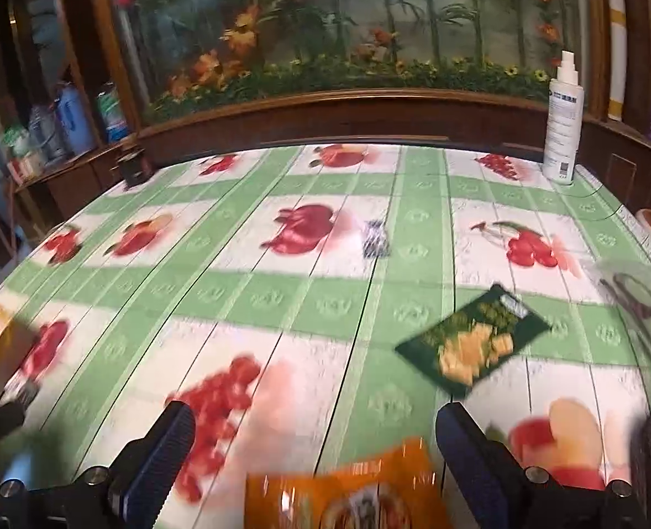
Which one's nearer, point x=146, y=299 or point x=99, y=170? point x=146, y=299
With point x=205, y=405 as zero, what's the depth of point x=445, y=188, in mm? Leave out the unit. 172
Estimate the extra distance from the camera to point x=284, y=261 compared with point x=534, y=387. Give it in mm. Leave out the unit. 118
